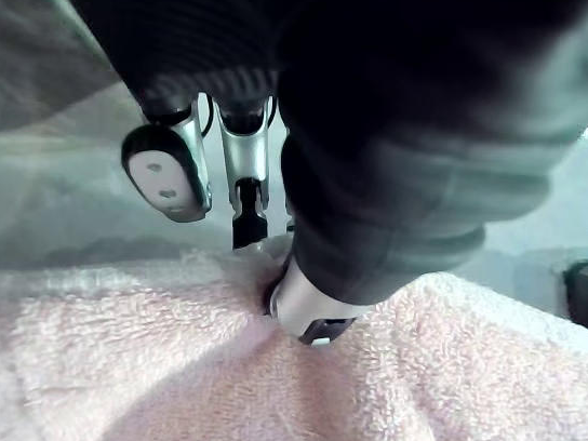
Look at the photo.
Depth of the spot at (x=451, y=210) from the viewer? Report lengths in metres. Its depth is about 0.062m.
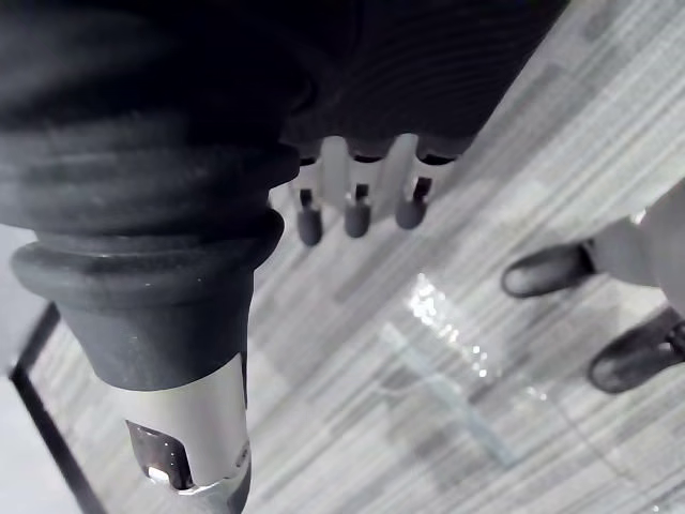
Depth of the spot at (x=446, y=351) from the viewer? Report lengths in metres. Its depth is about 0.561m.
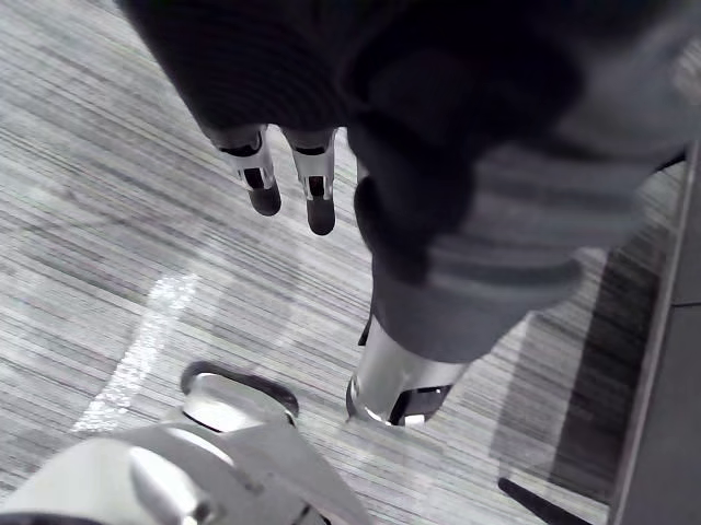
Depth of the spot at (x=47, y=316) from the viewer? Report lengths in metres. Its depth is about 0.439m.
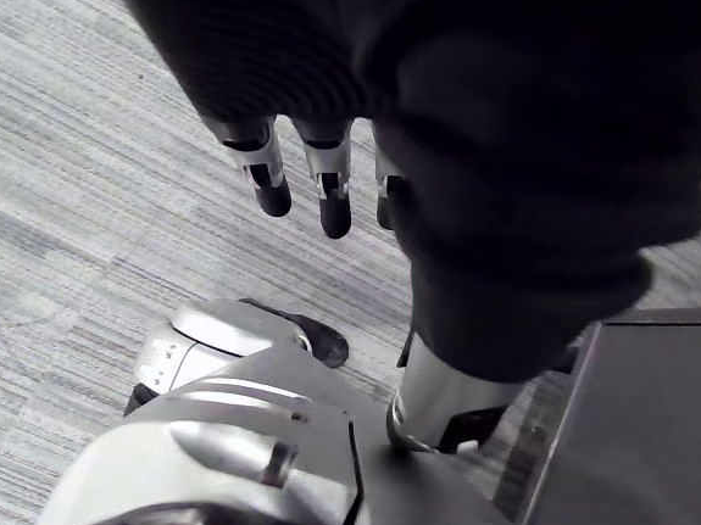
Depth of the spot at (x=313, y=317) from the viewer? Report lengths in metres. Its depth is about 0.562m.
